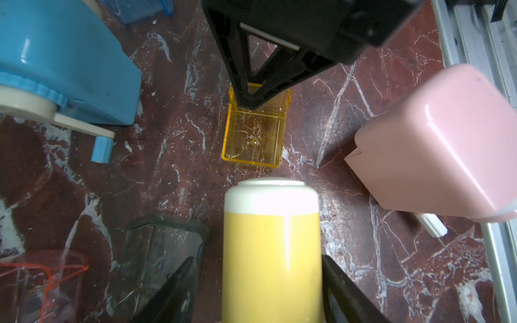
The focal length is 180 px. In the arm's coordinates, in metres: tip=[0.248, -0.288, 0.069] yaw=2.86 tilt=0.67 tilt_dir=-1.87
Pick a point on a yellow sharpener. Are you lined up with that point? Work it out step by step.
Yellow sharpener: at (255, 128)
Spot straight below the gripper: (258, 262)
Gap right in the picture ≈ -0.001 m
Gap up in the picture ≈ 0.091 m
Picture right, in the arm's axes = (cos(yaw), sin(yaw)) = (cos(2.86), sin(2.86)) = (-0.961, 0.278)
Picture up, in the arm's axes = (-sin(yaw), cos(yaw)) = (-0.278, -0.961)
Move = gap right × picture right + gap up × picture up = -0.001 × (-0.961, 0.278) + 0.091 × (-0.278, -0.961) = (-0.024, -0.088) m
Goal = tip + move = (0.248, -0.288) + (-0.024, -0.088) = (0.224, -0.376) m
Length of the move = √((-0.024)² + (-0.088)²) = 0.091 m
Lined up (within 0.02 m)? 0.091 ≥ 0.02, so no
